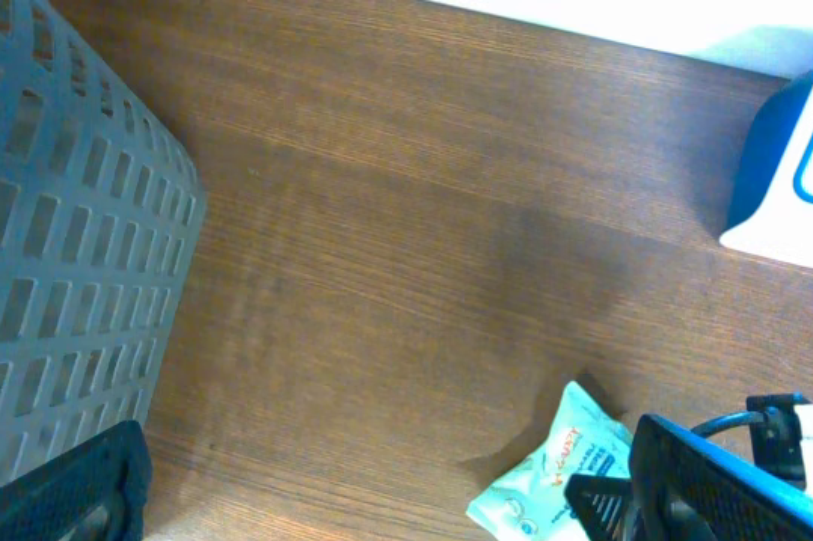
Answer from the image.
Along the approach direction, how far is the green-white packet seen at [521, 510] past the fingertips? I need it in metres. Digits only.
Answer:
0.165
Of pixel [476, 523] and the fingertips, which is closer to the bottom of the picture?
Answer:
pixel [476, 523]
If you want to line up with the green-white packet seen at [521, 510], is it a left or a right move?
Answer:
right
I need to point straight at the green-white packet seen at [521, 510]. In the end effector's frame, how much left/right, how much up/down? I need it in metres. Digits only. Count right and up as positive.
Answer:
0.090, -0.228
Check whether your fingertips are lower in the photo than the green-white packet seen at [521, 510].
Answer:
no
